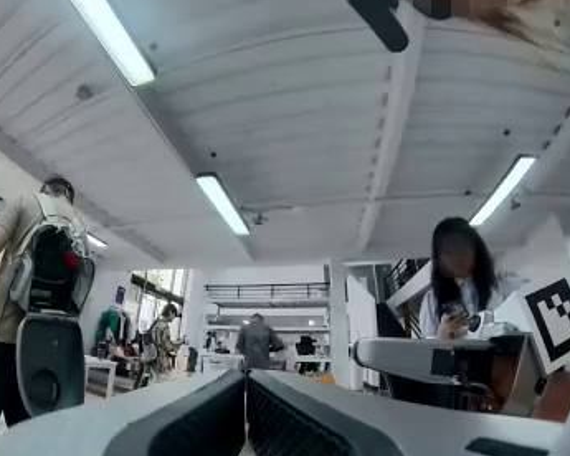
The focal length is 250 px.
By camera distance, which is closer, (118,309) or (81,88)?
(81,88)

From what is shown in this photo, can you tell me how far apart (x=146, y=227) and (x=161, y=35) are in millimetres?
3135

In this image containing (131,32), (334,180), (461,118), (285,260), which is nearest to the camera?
(131,32)

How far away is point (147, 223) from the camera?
3.522 metres

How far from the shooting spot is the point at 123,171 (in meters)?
2.567

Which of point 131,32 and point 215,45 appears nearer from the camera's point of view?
point 131,32

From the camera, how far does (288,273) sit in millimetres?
5120

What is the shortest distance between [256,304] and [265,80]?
322.7 centimetres

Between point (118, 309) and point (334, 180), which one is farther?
point (118, 309)

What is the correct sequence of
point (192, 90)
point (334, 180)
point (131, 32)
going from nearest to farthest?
1. point (131, 32)
2. point (192, 90)
3. point (334, 180)

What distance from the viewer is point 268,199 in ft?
10.554

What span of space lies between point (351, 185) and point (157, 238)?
337.6 cm

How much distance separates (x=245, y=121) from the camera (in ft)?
7.056

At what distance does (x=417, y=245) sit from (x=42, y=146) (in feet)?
18.747

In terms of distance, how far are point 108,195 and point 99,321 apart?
3359 mm

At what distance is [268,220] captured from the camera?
3687mm

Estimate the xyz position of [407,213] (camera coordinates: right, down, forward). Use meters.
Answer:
(1.805, -0.223, 3.605)

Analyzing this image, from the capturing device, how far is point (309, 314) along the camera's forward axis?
3.972m

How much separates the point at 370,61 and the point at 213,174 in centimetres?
159.6

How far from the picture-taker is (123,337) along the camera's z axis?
15.441 feet

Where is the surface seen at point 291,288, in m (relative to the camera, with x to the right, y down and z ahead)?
(0.151, 1.234, 5.042)

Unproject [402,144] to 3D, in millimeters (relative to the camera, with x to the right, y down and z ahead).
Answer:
(1188, -842, 2426)

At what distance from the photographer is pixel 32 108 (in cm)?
157.3
